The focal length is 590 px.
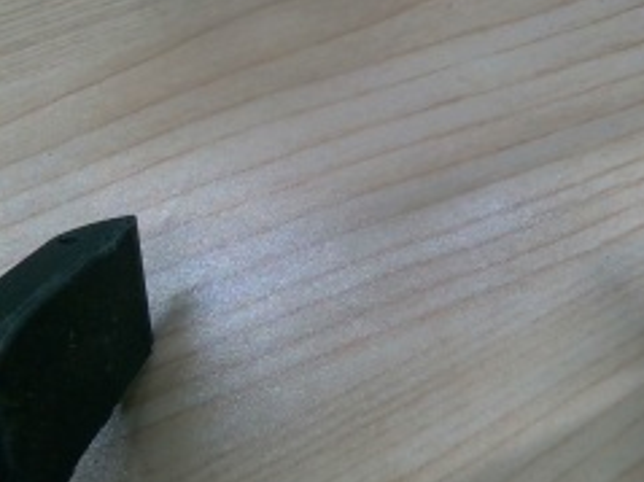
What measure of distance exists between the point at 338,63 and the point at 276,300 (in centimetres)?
7.1

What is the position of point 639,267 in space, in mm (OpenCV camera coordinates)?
(74, 6, 132)

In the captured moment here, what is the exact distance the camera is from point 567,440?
0.384 feet

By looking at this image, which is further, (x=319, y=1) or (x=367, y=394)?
(x=319, y=1)

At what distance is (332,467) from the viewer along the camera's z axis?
116 mm

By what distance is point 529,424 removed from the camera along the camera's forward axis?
11.9 cm

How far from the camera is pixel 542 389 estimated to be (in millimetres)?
121

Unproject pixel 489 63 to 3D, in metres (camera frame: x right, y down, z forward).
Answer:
(0.047, -0.050, 0.159)

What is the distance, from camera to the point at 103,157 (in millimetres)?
149

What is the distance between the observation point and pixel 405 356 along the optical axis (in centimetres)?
12.5

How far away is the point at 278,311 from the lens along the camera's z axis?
13.0 cm

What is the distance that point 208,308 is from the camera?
0.430 feet

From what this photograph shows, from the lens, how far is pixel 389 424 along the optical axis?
120 millimetres

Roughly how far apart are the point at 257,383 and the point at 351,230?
0.041 metres

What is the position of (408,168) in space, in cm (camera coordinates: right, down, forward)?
(2.2, -1.8, 14.5)

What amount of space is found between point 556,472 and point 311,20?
13.2 centimetres

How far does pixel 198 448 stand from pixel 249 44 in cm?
10.7

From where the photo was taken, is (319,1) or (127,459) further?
(319,1)

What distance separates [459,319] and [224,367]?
5.1cm

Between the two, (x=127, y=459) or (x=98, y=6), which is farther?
(x=98, y=6)

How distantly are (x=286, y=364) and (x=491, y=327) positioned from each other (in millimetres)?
45
